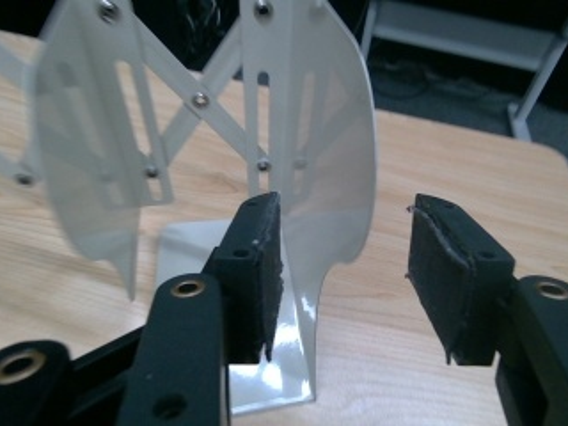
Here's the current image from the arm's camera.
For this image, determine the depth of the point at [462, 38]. 150.7 cm.
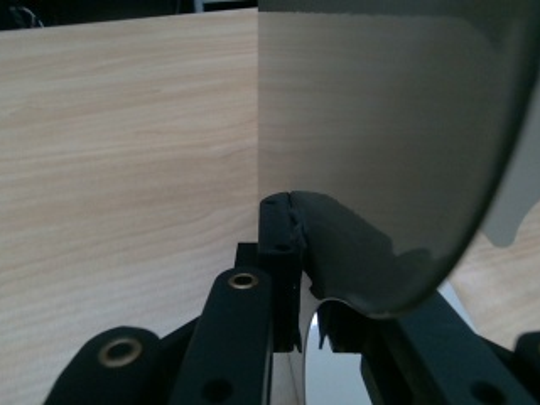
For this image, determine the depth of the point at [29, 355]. 15.0 cm.
